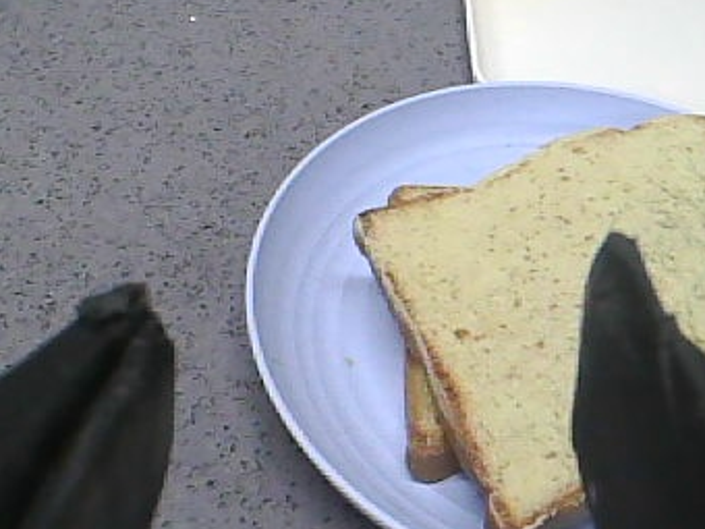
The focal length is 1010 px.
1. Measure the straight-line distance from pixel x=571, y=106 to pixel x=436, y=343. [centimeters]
approx. 15.5 cm
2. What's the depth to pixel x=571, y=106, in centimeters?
approx. 41.8 cm
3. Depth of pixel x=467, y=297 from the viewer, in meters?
approx. 0.317 m
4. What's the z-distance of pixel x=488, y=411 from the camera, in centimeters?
approx. 29.6 cm
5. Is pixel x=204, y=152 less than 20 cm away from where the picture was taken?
no
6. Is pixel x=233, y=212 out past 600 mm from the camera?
no
